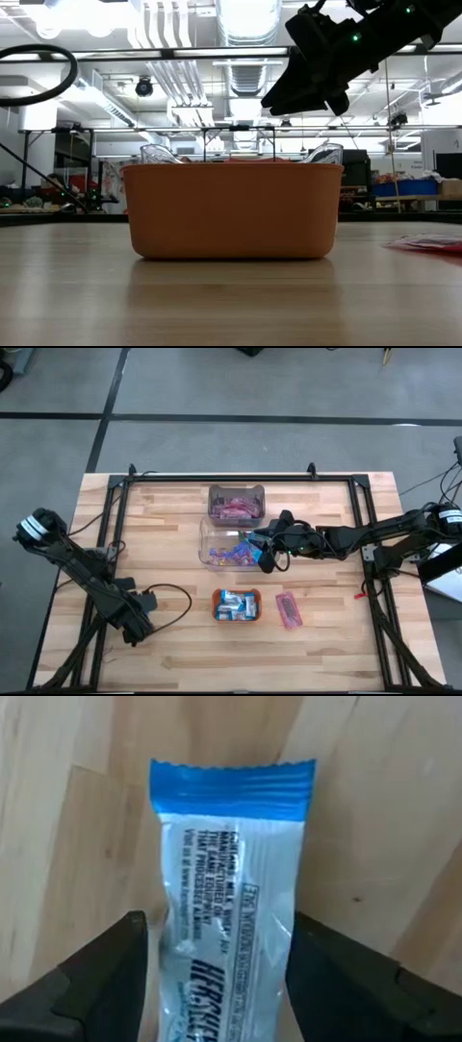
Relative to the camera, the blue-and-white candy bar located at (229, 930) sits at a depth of 9 cm.
